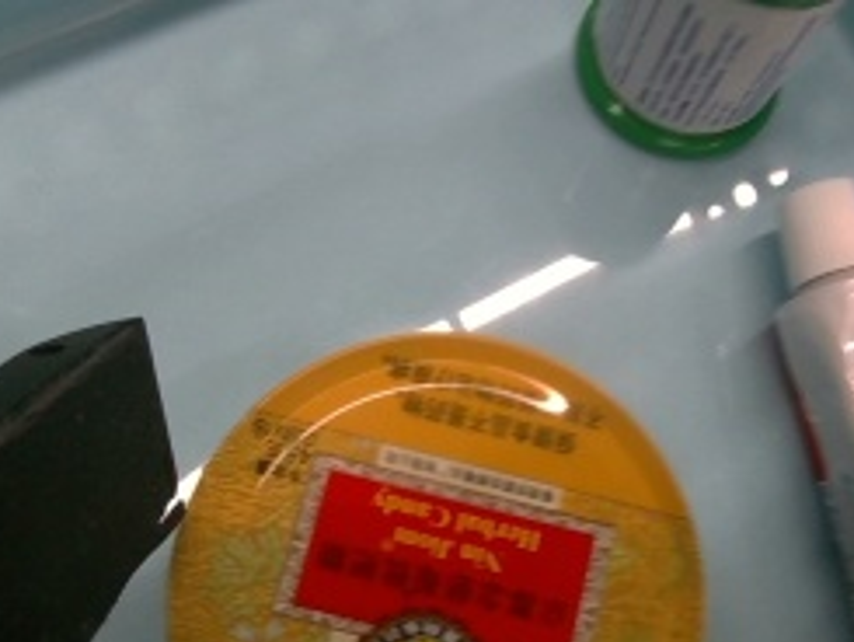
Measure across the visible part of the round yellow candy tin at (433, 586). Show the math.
Real size: about 6.8 cm
Edges: (172, 586), (702, 586)
Apparent size = 702 - 172 = 530 px
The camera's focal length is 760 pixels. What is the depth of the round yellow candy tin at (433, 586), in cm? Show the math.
Depth = focal length * real size / apparent size = 760 * 6.8 / 530 = 9.8 cm
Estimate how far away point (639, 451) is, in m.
0.102
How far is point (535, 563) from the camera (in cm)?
9.8
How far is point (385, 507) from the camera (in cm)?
9.7
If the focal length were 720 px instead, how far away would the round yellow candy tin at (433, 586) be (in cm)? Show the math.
Depth = focal length * real size / apparent size = 720 * 6.8 / 530 = 9.2 cm
